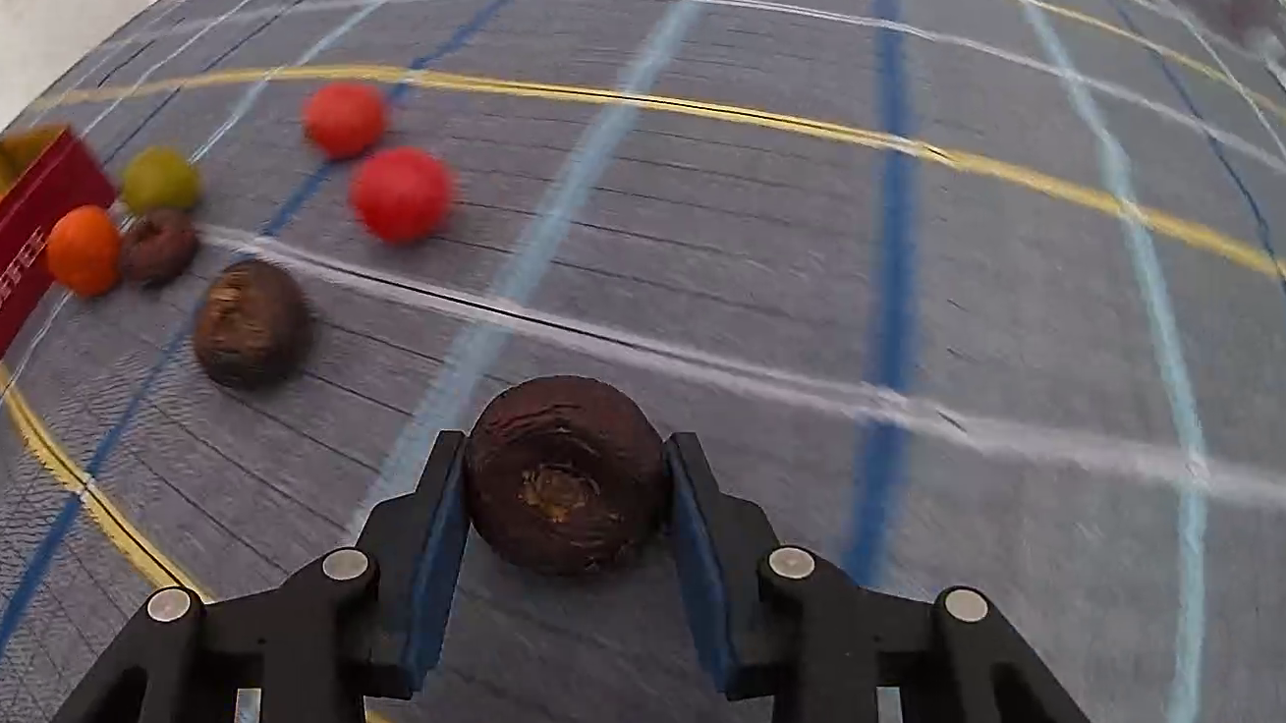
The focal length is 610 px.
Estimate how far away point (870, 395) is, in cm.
13.2
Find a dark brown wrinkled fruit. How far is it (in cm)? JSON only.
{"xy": [567, 475], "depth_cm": 10.4}
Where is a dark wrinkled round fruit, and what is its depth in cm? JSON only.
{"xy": [163, 241], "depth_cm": 19.5}
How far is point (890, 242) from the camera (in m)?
0.161
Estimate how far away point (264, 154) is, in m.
0.249
